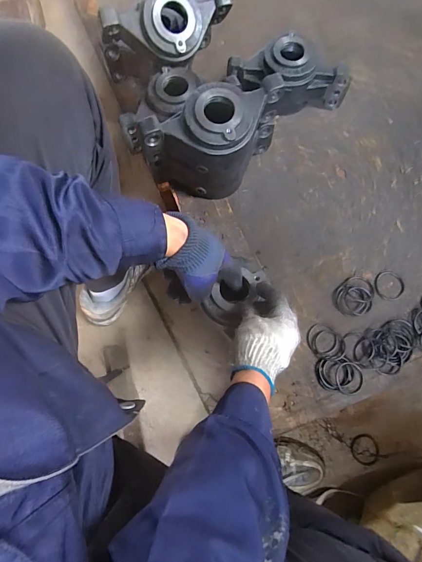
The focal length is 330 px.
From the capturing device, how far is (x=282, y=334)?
397 millimetres

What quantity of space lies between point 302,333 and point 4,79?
0.521 metres

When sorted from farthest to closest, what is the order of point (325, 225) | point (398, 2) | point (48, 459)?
point (398, 2) > point (325, 225) > point (48, 459)

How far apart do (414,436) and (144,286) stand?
0.624 metres

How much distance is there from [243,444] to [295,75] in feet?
2.079

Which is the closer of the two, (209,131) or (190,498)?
(190,498)

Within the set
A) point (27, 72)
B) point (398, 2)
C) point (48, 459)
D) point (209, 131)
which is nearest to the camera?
point (48, 459)

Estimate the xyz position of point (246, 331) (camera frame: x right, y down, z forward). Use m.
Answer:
(0.043, 0.062, 0.405)

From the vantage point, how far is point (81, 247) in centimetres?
29.1

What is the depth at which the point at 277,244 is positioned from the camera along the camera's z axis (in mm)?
630

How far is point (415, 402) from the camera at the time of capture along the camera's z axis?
667 mm

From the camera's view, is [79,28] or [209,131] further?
[79,28]

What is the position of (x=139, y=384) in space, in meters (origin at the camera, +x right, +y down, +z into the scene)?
(-0.147, 0.212, 0.685)

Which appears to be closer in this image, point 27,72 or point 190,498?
point 190,498

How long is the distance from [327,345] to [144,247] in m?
0.391

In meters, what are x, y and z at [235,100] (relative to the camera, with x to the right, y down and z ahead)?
(0.036, -0.268, 0.492)

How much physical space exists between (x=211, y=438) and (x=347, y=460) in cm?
48.4

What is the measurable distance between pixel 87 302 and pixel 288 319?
1.292 ft

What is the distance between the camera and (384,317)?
586 millimetres

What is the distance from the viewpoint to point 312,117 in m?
0.693

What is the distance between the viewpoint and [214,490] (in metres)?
0.247

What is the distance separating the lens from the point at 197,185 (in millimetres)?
606

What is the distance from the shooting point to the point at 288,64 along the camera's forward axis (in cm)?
62.4
